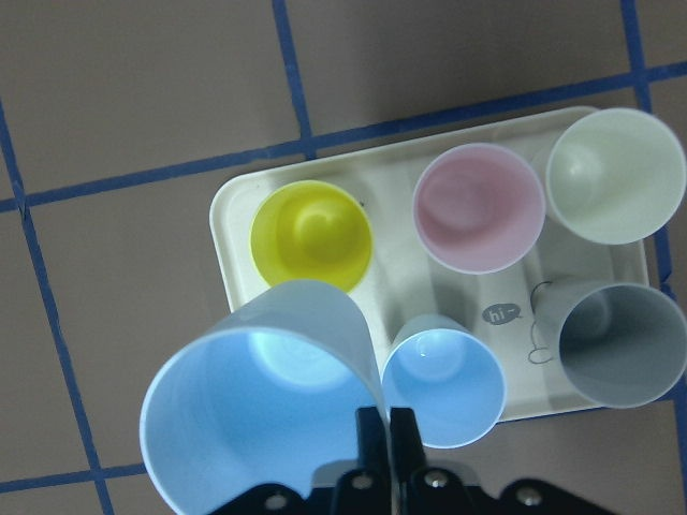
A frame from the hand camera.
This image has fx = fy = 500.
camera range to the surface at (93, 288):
39.3 centimeters
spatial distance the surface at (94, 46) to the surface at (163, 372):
31.8 centimeters
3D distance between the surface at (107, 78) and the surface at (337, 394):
30.0 centimeters
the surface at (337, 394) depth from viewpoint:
22.3 centimeters
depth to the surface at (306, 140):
36.6 centimeters
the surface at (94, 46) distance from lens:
36.7 centimeters
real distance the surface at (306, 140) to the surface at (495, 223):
14.8 centimeters
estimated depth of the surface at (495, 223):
32.6 centimeters
